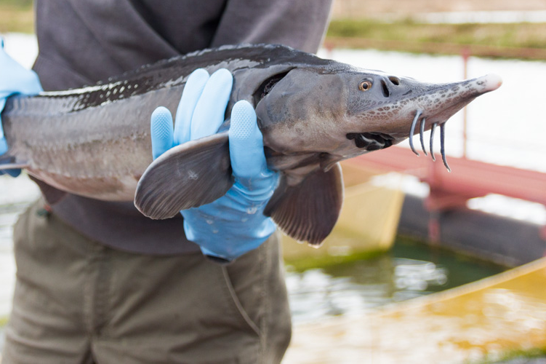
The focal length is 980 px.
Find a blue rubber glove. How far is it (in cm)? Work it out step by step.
Position in the image: (247, 164)
Opposite edges: (196, 70), (244, 252)
Size in the image = sqrt((244 - 196)**2 + (252 - 70)**2) = 188 px
Actual size ~ 22.2 cm
Depth = focal length * actual size / size in the image = 980 * 22.2 / 188 = 115.7 cm
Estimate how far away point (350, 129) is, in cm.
103.8
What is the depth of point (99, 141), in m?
1.27
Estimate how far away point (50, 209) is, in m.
1.36
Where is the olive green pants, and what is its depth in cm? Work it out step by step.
Position in the image: (140, 302)
Opposite edges: (16, 291), (288, 315)
Size in the image = sqrt((288 - 16)**2 + (315 - 291)**2) = 273 px
Actual size ~ 36.2 cm
Depth = focal length * actual size / size in the image = 980 * 36.2 / 273 = 129.9 cm
